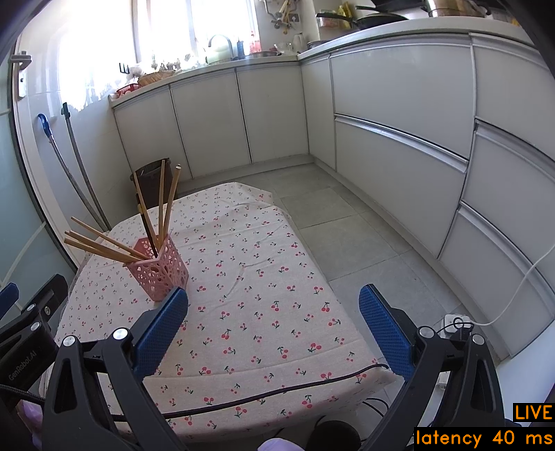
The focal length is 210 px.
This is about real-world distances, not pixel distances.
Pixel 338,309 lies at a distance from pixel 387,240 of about 23 in.
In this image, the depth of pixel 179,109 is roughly 41 in.
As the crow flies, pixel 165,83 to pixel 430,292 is 63 in.
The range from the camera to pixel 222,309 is 13 in.
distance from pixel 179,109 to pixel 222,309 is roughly 48 in
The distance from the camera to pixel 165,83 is 36 in.
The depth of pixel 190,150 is 48 in.
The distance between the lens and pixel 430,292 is 21 in.
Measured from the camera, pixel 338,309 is 12 in away.
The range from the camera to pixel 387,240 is 30 in.
